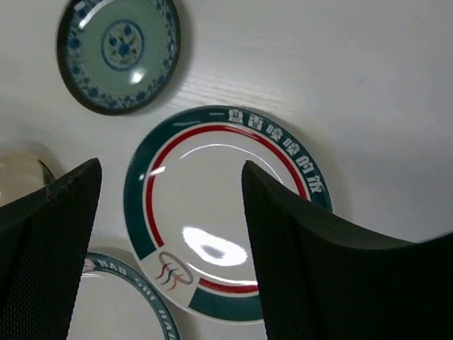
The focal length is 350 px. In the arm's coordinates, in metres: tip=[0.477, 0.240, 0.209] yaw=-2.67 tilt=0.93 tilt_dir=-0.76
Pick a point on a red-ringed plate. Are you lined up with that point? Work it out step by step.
Red-ringed plate: pixel (226, 210)
Going straight down, the gripper lands at: (259, 142)
Gap right in the picture ≈ -0.033 m
Gap up in the picture ≈ -0.065 m
Picture right, in the arm's axes = (cos(yaw), sin(yaw)) = (cos(-2.67), sin(-2.67)) = (-0.891, -0.454)
Picture up, in the arm's axes = (-sin(yaw), cos(yaw)) = (0.454, -0.891)
Move = gap right × picture right + gap up × picture up = -0.033 × (-0.891, -0.454) + (-0.065) × (0.454, -0.891) = (0.000, 0.073) m
New position = tip + move = (0.477, 0.240) + (0.000, 0.073) = (0.477, 0.313) m
Distance to move = √(0.000² + 0.073²) = 0.073 m
Lined up (within 0.02 m)? 0.073 ≥ 0.02, so no
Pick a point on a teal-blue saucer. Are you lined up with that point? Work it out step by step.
Teal-blue saucer: pixel (119, 40)
Going straight down, the gripper lands at: (259, 142)
Gap right in the picture ≈ -0.149 m
Gap up in the picture ≈ 0.102 m
Picture right, in the arm's axes = (cos(yaw), sin(yaw)) = (cos(-2.67), sin(-2.67)) = (-0.891, -0.454)
Picture up, in the arm's axes = (-sin(yaw), cos(yaw)) = (0.454, -0.891)
Move = gap right × picture right + gap up × picture up = -0.149 × (-0.891, -0.454) + 0.102 × (0.454, -0.891) = (0.179, -0.023) m
New position = tip + move = (0.477, 0.240) + (0.179, -0.023) = (0.656, 0.217) m
Distance to move = √(0.179² + (-0.023)²) = 0.180 m
Lined up (within 0.02 m)? 0.180 ≥ 0.02, so no
